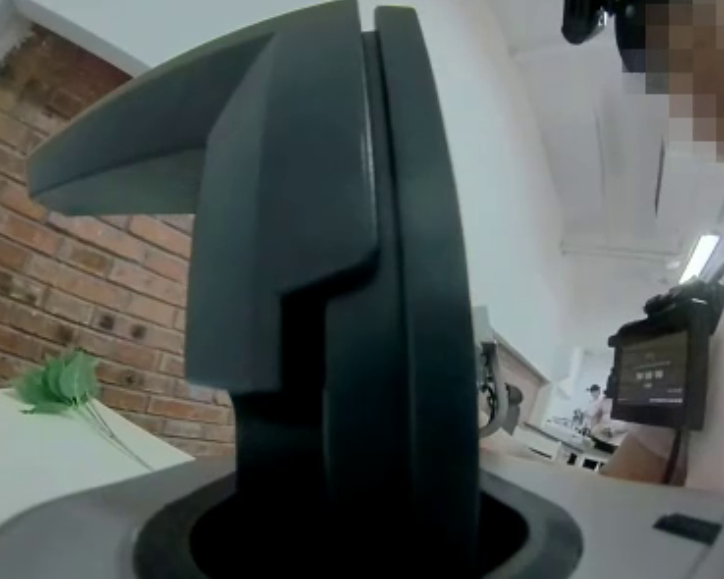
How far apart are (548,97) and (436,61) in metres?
1.335

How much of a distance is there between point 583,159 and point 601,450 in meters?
3.524

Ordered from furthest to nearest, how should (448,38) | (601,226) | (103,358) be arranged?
(601,226) > (448,38) > (103,358)

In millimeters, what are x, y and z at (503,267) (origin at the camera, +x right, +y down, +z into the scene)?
(929, -144, 1842)

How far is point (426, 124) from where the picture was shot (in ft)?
0.220

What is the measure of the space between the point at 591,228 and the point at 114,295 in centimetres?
403.1

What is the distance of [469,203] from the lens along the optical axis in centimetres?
140.4

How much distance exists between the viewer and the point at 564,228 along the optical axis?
3109mm

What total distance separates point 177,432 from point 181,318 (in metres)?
0.326

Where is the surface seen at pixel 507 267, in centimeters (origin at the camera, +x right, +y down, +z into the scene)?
(98.6, -14.9, 189.7)

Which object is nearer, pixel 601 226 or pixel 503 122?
pixel 503 122

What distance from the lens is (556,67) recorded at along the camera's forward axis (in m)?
1.511

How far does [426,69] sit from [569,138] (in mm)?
2830

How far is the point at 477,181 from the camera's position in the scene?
1441mm

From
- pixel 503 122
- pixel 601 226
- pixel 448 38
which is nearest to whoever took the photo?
pixel 448 38

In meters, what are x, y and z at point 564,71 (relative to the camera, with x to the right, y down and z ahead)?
(1.366, -1.470, 1.511)

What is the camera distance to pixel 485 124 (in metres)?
1.435

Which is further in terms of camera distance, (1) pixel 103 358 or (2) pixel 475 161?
(2) pixel 475 161

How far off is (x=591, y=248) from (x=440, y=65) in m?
3.042

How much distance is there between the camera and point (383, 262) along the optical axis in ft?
0.205

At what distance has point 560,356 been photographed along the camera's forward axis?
397.6 centimetres

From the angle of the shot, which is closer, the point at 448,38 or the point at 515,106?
the point at 448,38

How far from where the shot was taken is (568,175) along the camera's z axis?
2.389 m
